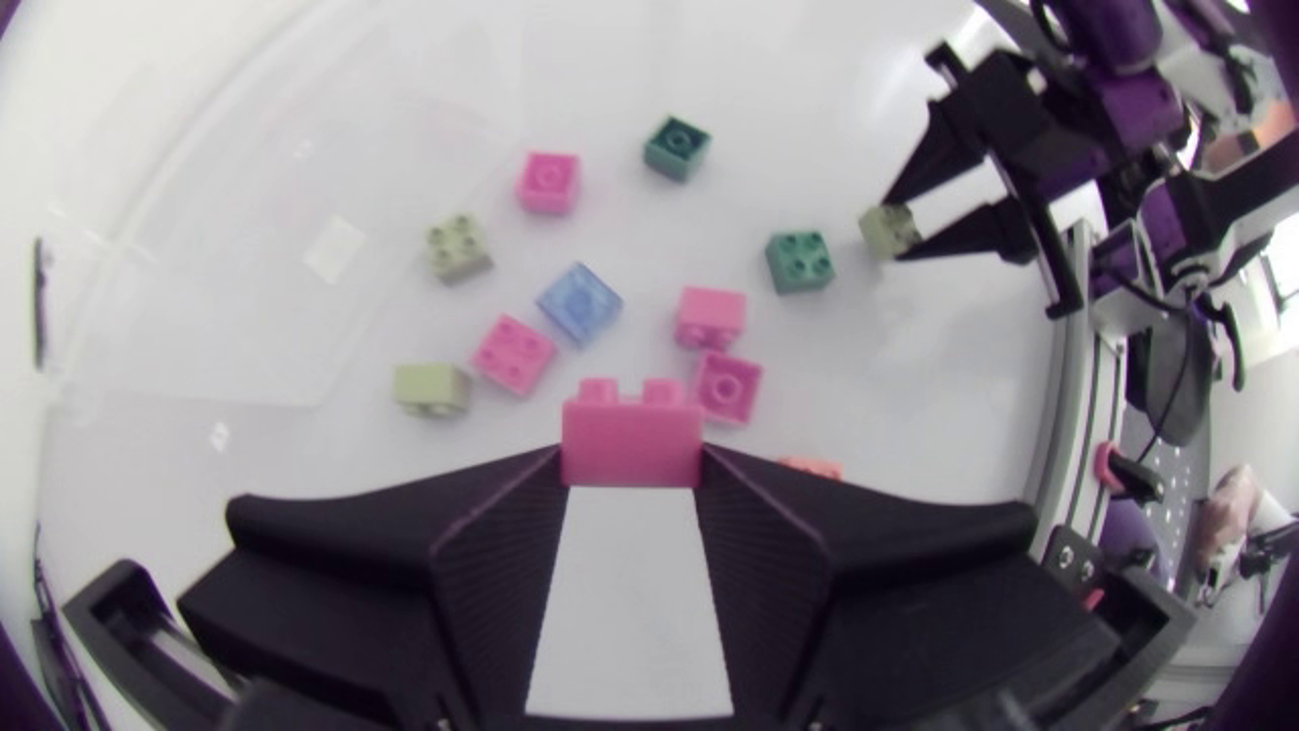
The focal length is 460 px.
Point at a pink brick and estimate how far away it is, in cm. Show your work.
Pixel: (632, 431)
Opposite edges: (561, 432), (701, 432)
Size in pixels = 701 - 561 = 140 px
Physical size ~ 3.1 cm
Depth = focal length * physical size / size in pixels = 460 * 3.1 / 140 = 10.2 cm
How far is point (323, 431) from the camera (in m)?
0.22
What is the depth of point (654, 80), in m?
0.31
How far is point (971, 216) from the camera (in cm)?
17.9
